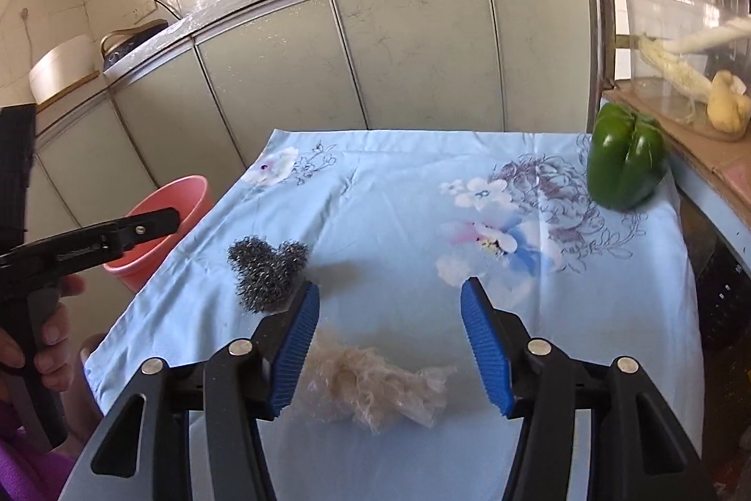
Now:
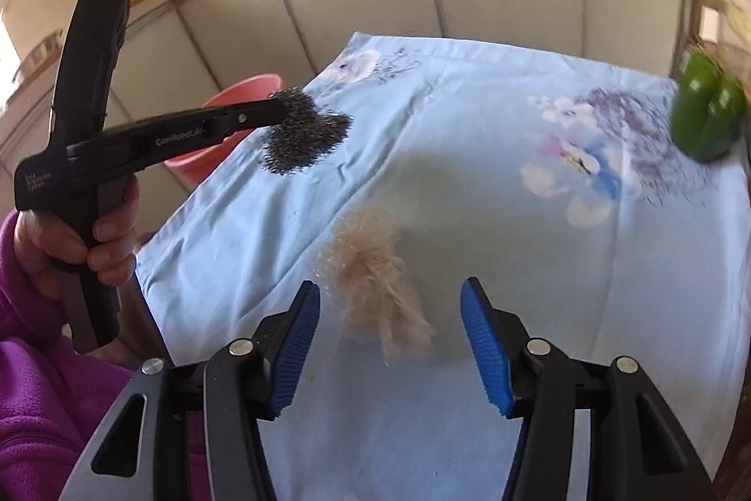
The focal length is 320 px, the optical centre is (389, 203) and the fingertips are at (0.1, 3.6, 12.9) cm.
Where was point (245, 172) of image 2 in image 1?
[178, 282]
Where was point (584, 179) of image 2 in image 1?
[501, 261]
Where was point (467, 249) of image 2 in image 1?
[390, 353]
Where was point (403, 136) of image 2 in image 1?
[320, 242]
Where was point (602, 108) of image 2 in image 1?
[516, 181]
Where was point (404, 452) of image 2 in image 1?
out of view
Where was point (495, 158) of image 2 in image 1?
[409, 255]
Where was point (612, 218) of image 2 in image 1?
[533, 294]
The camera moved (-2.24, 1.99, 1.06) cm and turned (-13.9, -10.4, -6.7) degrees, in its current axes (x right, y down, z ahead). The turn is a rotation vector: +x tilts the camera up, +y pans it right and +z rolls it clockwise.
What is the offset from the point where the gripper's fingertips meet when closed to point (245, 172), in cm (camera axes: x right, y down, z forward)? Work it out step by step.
Match in image 1: (178, 282)
Lens distortion: too large to triangulate
Depth ≈ 30.9 cm
Right of the camera ≈ -15.1 cm
Down from the camera ≈ -3.3 cm
Offset = (right, down, depth) - fingertips = (-15.1, -3.3, 30.9) - (0.1, 3.6, 12.9) = (-15.2, -6.9, 18.0) cm
Would closing now pinch that exact spot? no
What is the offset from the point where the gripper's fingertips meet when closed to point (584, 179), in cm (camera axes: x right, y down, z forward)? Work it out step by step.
Match in image 1: (501, 261)
Lens distortion: too large to triangulate
Depth ≈ 20.6 cm
Right of the camera ≈ 14.5 cm
Down from the camera ≈ -1.8 cm
Offset = (right, down, depth) - fingertips = (14.5, -1.8, 20.6) - (0.1, 3.6, 12.9) = (14.4, -5.4, 7.7) cm
Would closing now pinch that exact spot? no
